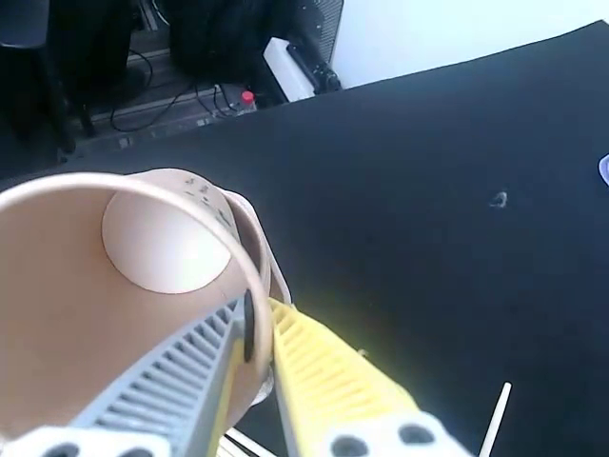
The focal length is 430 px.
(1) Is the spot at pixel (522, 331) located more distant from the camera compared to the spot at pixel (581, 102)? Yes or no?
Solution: no
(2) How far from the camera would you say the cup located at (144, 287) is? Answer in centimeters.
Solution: Measured from the camera, the cup located at (144, 287) is 17.4 cm away.
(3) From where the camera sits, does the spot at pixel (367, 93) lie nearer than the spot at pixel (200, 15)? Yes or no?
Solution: yes
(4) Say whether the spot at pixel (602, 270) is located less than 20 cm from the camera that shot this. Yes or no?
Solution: no
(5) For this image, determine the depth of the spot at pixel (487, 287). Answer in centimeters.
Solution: The camera's distance to the spot at pixel (487, 287) comes out to 34.8 cm.
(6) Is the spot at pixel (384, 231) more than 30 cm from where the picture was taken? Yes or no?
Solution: yes
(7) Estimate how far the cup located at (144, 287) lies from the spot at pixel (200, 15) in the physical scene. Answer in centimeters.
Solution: The vector from the spot at pixel (200, 15) to the cup located at (144, 287) has a length of 108.0 cm.
